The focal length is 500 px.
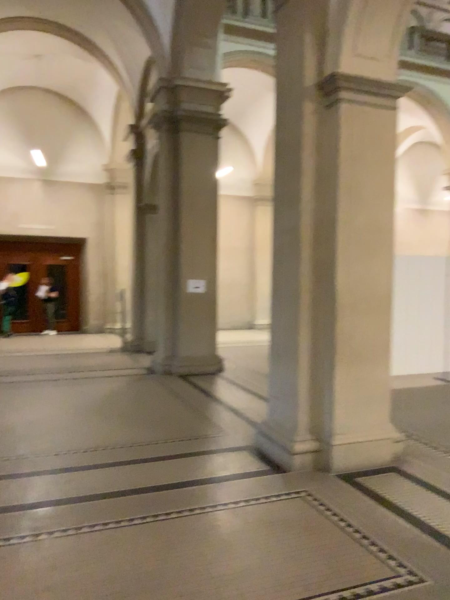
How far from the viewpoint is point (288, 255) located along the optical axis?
4.20m

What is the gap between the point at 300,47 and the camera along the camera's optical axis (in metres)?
4.09

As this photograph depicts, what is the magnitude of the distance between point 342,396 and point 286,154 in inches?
80.8

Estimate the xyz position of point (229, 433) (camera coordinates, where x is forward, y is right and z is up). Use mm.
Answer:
(4918, 37, -1326)

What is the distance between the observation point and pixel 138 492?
360 centimetres

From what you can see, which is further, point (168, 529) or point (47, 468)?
point (47, 468)

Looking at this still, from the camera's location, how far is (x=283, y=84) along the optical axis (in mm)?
4203

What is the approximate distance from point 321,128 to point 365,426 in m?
2.49

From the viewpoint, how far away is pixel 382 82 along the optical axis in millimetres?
4098

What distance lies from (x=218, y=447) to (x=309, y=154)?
105 inches

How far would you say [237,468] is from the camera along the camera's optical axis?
405 cm

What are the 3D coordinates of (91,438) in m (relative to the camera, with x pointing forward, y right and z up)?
(4.76, -1.28, -1.33)

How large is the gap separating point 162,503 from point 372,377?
6.59 feet

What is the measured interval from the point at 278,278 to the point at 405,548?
220 cm

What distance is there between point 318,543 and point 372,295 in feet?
6.76

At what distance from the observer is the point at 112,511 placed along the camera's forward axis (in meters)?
3.31

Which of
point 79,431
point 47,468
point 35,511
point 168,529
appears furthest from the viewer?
point 79,431

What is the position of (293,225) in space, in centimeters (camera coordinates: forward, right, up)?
(416, 56, 61)

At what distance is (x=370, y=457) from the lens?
13.7 ft

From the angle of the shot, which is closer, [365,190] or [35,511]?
[35,511]

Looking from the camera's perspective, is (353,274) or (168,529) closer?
(168,529)

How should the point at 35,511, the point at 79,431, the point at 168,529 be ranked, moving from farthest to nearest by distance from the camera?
the point at 79,431
the point at 35,511
the point at 168,529

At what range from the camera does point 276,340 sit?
4336mm
